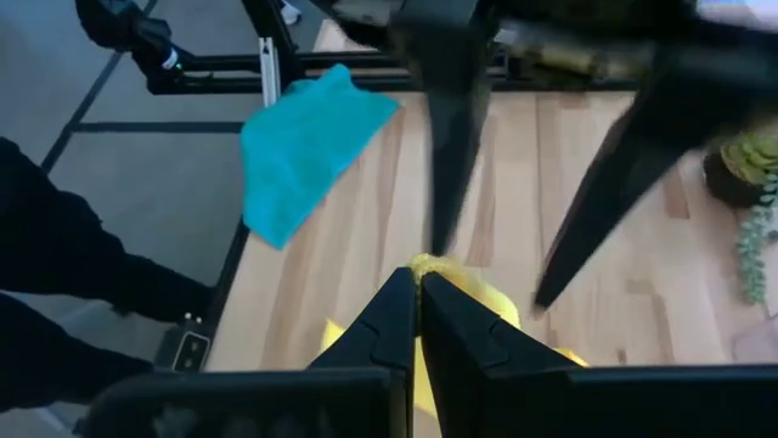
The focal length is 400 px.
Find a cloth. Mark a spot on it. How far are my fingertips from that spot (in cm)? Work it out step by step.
Where the fingertips would meet: at (425, 285), depth ~ 10.9 cm
Cloth: at (306, 135), depth ~ 58.6 cm
Ahead = object depth - fingertip depth = 58.6 - 10.9 = 47.7 cm
Right of the fingertips ~ -12.9 cm
Down from the fingertips ~ -14.1 cm
Straight-line distance = sqrt(ahead**2 + right**2 + down**2) = sqrt(47.7**2 + (-12.9)**2 + (-14.1)**2) = 51.4 cm
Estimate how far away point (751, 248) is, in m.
0.419
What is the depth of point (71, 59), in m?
2.320
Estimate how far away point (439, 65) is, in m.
0.138
